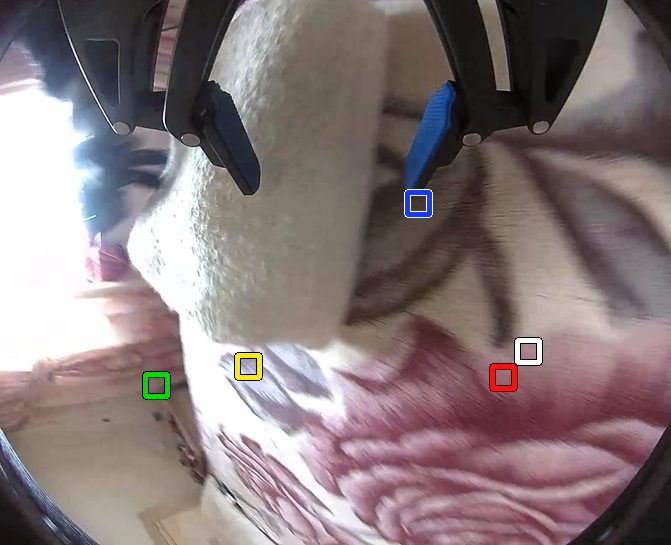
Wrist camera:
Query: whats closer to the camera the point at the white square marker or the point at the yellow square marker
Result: point at the white square marker
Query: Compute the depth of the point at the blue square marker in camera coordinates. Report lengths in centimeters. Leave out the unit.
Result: 19.4
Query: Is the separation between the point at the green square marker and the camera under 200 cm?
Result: yes
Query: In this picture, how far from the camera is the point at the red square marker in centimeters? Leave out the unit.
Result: 15.2
